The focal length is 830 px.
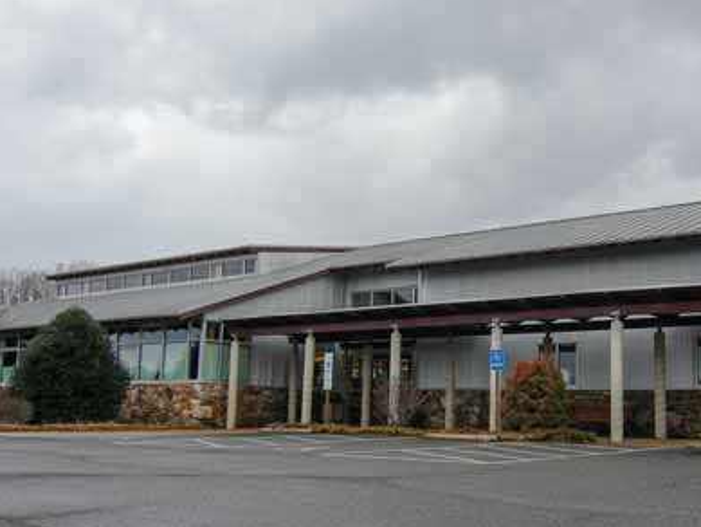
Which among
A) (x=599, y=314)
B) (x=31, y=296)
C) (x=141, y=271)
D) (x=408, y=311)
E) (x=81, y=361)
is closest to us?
(x=599, y=314)

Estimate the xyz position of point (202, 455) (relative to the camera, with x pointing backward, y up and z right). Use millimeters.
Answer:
(-15664, -3544, -2677)

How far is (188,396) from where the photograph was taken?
2894 cm

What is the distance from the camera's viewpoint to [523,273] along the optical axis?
85.1 ft

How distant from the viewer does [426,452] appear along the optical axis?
53.9 ft

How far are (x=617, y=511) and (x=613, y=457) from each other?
24.1 feet

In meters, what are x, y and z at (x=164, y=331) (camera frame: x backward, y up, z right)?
(-30.84, -2.45, -6.51)

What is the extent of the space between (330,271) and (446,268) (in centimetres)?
519

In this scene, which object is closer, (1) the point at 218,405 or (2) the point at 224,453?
(2) the point at 224,453

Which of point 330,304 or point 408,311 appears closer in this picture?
point 408,311

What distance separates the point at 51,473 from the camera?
11.9 metres

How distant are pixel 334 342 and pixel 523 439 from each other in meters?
11.1

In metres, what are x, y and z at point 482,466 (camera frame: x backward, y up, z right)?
(-13.10, -3.27, 2.11)

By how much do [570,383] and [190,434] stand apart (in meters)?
11.2

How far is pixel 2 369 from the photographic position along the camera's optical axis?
37.5 m

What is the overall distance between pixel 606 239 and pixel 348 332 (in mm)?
8586

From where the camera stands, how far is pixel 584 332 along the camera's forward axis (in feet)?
78.2

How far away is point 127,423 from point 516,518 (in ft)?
78.2

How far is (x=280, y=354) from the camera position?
30.8 metres

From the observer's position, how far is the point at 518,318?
21860 millimetres

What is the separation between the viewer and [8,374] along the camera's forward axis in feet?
121

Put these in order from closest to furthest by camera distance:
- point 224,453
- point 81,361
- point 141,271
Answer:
point 224,453 → point 81,361 → point 141,271
